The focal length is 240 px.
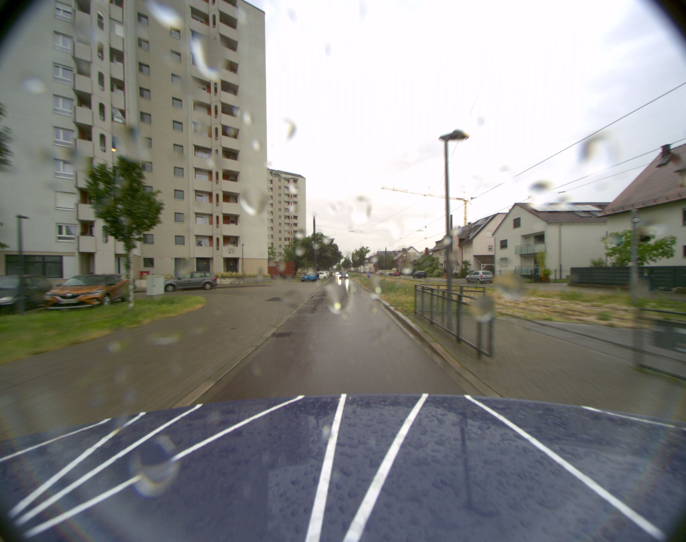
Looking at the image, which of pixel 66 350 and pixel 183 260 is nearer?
pixel 66 350

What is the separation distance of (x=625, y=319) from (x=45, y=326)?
18536mm

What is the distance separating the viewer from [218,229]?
28722mm

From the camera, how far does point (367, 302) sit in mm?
11927

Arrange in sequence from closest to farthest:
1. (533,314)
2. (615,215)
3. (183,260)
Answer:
(533,314) → (615,215) → (183,260)

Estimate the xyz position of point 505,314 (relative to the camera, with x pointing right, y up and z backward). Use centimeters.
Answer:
(591, -148, -887)

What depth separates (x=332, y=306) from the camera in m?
11.3

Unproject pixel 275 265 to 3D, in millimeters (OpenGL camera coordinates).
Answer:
(-15499, 1910, -54494)

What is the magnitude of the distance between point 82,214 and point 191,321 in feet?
70.5

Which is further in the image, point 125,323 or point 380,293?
point 380,293

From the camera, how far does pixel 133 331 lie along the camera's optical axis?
21.4ft

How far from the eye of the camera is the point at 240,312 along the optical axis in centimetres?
958

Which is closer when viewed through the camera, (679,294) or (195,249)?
(679,294)

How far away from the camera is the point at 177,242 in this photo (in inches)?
1099

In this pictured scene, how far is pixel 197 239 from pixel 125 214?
78.5 feet

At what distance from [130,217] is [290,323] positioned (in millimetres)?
6117

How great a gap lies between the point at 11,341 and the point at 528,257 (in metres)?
44.0

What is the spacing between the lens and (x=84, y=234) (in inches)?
813

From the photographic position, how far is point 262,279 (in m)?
29.7

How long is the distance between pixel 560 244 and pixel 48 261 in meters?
52.0

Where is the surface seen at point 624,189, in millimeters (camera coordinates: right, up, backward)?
(26256, 7876, -22527)

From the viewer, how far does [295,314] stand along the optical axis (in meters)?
9.61

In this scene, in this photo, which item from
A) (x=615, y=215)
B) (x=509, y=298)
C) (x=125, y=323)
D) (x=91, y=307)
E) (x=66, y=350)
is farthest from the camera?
(x=615, y=215)
